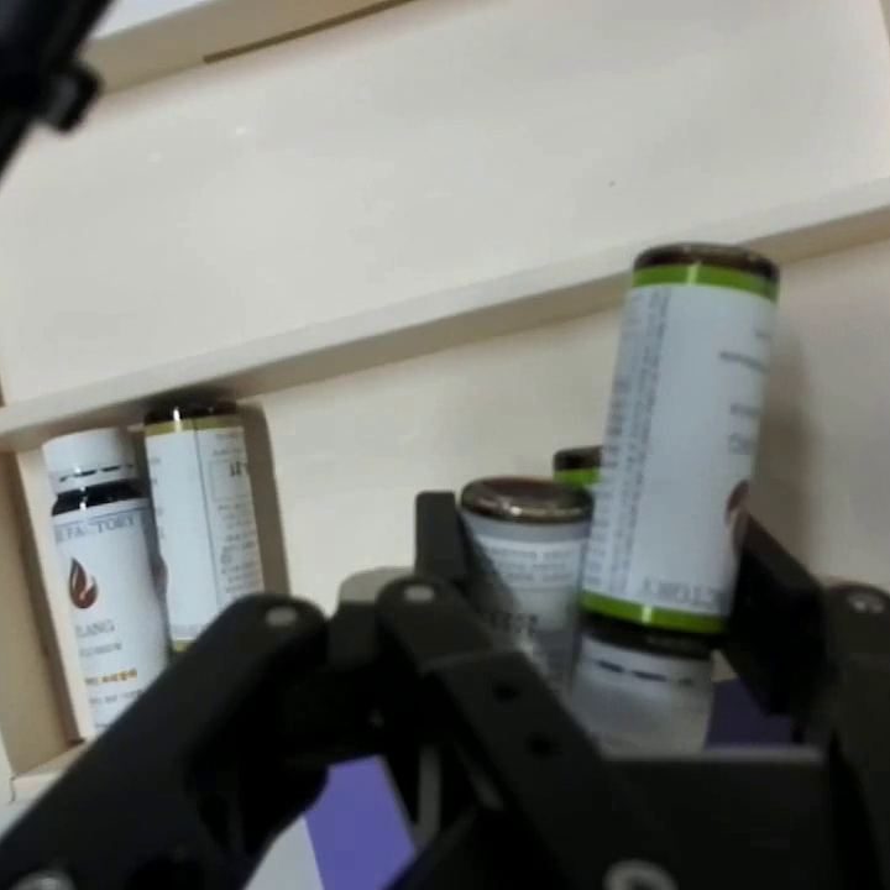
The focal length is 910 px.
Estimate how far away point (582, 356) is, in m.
0.226
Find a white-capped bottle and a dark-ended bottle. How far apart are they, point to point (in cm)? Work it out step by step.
White-capped bottle: at (106, 607), depth ~ 21.9 cm
Dark-ended bottle: at (203, 533), depth ~ 21.6 cm
Offset in the image plane ~ 3.0 cm
Depth offset = 21.9 - 21.6 = 0.3 cm
Straight-line distance = sqrt(offset in the image plane**2 + depth offset**2) = sqrt(3.0**2 + 0.3**2) = 3.0 cm
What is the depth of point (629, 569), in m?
0.145
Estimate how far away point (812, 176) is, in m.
0.214
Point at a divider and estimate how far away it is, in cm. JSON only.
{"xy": [476, 308], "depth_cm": 21.5}
